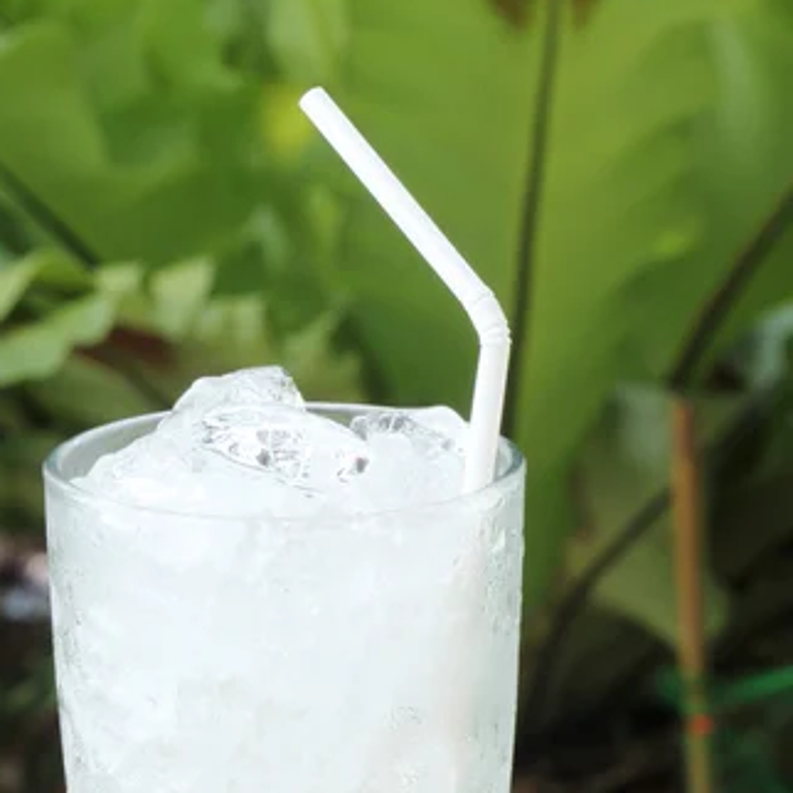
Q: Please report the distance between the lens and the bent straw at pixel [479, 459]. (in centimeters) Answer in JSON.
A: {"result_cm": 46.5}
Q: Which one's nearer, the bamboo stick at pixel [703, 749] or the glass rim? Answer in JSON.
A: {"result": "glass rim"}
